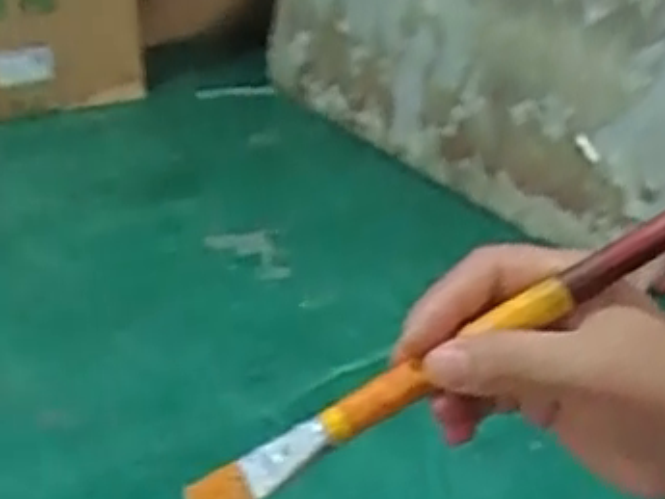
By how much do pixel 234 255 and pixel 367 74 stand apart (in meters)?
0.628

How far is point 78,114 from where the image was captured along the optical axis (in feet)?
8.075

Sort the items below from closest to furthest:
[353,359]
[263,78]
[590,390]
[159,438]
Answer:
[590,390], [159,438], [353,359], [263,78]

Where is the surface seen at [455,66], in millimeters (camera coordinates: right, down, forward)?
(237, -351, 2090)

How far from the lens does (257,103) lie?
2294 millimetres

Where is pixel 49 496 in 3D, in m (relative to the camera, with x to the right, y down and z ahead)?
(-0.314, 0.274, 1.207)

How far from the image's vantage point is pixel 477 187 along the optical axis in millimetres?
1916

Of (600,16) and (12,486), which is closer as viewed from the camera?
(12,486)

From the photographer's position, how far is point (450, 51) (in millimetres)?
2063

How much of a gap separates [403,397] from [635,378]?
8.4cm

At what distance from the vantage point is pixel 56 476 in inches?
48.61

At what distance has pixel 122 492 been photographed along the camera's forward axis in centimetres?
122.8

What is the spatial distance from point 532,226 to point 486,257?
1.351 metres

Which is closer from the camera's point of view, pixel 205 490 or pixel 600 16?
pixel 205 490

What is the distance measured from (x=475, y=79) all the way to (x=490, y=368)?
156.1 centimetres

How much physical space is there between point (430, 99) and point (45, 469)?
1097mm

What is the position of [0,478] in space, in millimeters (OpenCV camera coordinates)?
(-361, 250, 1185)

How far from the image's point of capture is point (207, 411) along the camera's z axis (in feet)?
4.388

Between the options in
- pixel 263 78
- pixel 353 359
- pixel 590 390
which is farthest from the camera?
pixel 263 78

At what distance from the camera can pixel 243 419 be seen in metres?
1.353

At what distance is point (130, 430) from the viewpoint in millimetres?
1340

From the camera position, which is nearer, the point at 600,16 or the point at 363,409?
the point at 363,409

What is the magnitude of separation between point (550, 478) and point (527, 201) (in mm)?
743
